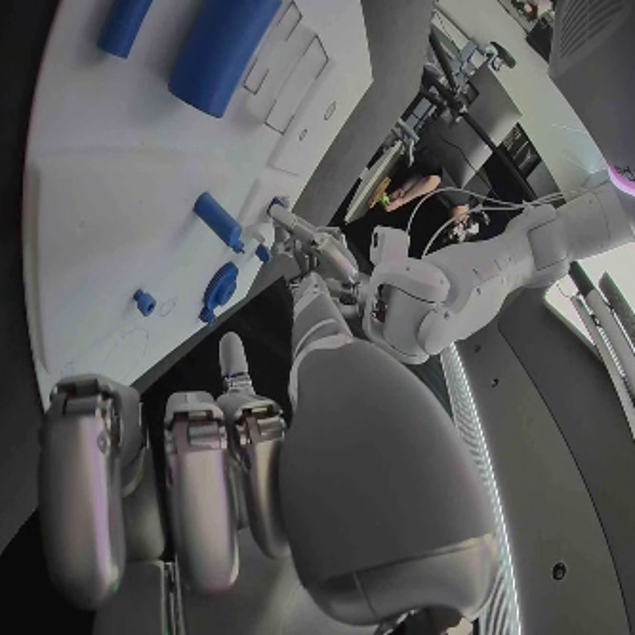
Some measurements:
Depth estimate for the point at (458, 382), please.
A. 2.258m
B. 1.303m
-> A
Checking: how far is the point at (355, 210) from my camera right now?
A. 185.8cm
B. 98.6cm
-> A
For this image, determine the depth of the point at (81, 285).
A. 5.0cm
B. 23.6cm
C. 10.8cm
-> C
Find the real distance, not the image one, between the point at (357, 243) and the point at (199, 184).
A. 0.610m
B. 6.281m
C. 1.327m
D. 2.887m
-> D
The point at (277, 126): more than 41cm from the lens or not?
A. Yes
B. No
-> B
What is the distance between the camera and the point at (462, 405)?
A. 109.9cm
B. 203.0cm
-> B
